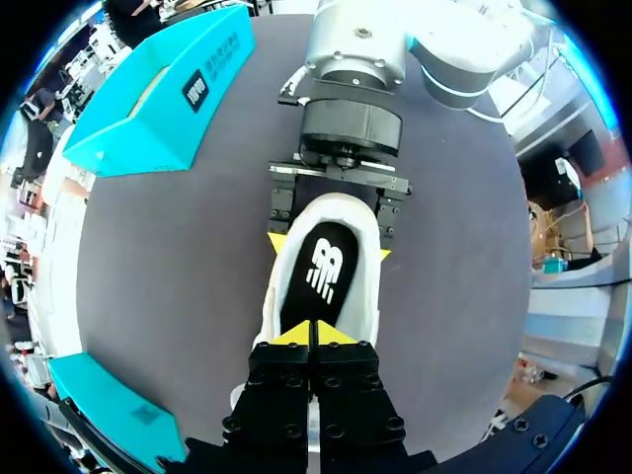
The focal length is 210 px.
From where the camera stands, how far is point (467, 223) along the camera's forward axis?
10.06 inches

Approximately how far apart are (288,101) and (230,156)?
14.0cm

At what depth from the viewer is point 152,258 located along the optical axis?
0.239 metres

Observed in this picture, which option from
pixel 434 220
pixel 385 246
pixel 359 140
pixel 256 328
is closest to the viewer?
pixel 359 140

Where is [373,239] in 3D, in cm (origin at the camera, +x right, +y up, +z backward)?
(4.8, 0.2, -16.3)

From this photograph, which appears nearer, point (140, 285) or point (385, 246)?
point (385, 246)

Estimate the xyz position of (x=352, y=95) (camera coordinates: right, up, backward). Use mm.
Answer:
(29, 114, -132)

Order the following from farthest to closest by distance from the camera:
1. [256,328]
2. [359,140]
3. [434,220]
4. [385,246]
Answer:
[434,220] → [256,328] → [385,246] → [359,140]

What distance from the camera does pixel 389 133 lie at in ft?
0.339

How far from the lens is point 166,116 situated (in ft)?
0.563

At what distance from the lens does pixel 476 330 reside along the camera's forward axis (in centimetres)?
23.0

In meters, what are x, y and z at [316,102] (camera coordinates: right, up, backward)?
(0.001, 0.083, -0.104)

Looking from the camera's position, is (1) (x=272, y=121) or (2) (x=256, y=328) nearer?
(2) (x=256, y=328)

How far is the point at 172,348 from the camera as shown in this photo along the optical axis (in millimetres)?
219

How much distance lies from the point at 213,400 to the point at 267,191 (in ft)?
1.010

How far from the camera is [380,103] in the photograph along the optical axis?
0.432ft

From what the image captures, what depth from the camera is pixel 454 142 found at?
27.9 cm

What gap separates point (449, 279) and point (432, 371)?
0.136 m

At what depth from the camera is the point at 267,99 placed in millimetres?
284

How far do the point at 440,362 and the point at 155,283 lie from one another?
1.402 ft

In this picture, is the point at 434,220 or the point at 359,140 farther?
the point at 434,220

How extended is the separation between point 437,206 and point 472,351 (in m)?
0.236

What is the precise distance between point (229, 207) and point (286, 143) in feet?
0.390
